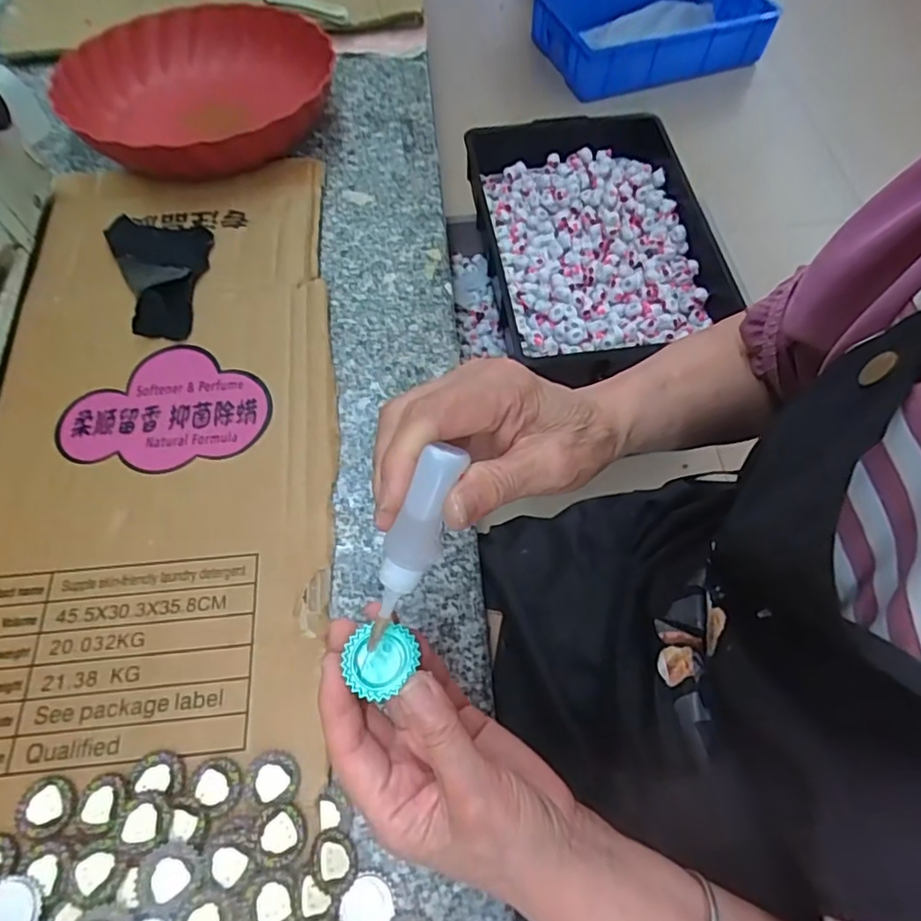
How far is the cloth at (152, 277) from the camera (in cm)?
47.5
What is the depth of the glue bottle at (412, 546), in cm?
24.5
